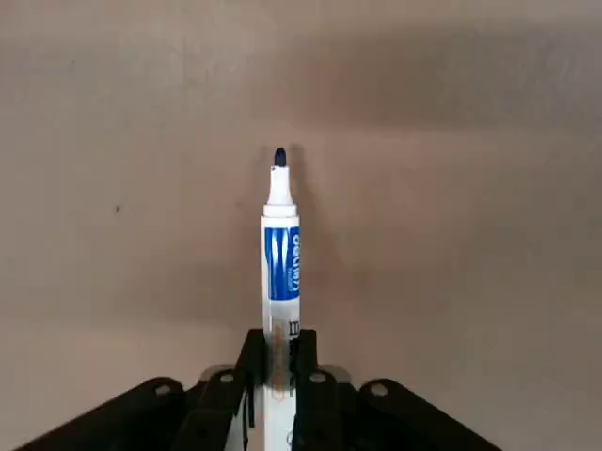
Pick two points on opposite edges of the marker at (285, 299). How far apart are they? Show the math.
Physical size: about 1.4 cm
Endpoints: (262, 299), (299, 299)
Size in pixels = 299 - 262 = 37 px
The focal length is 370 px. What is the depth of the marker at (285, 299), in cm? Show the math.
Depth = focal length * physical size / size in pixels = 370 * 1.4 / 37 = 14.0 cm
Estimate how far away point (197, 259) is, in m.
0.18
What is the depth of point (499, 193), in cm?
15.4
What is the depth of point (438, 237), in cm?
16.4
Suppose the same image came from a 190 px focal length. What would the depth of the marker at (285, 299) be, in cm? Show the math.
Depth = focal length * physical size / size in pixels = 190 * 1.4 / 37 = 7.2 cm
